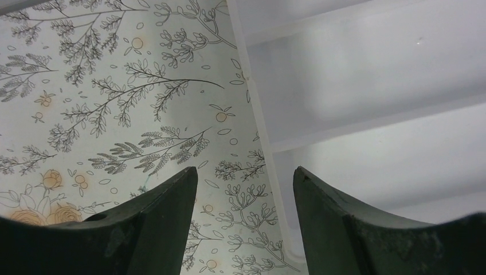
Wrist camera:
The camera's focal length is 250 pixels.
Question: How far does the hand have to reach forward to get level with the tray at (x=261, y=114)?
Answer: approximately 6.4 centimeters

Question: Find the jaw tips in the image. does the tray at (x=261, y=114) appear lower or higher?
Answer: higher

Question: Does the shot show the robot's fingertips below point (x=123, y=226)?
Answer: no

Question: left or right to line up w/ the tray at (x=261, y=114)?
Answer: right

